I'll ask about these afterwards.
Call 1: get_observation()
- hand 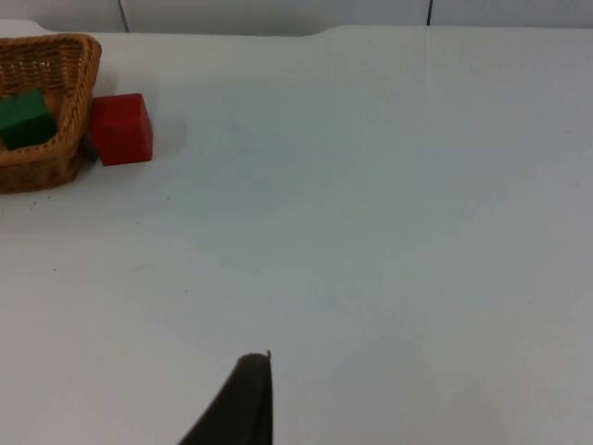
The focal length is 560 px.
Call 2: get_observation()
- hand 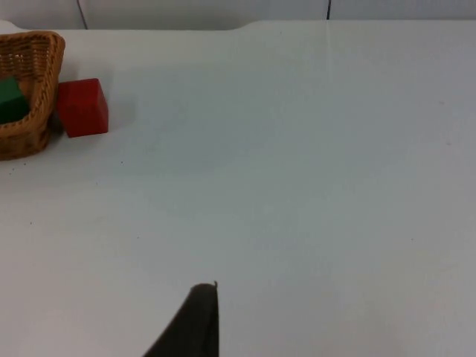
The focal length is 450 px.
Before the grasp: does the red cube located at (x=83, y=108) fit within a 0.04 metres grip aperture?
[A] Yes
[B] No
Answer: B
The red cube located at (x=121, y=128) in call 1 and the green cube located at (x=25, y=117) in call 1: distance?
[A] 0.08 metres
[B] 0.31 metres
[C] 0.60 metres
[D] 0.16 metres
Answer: A
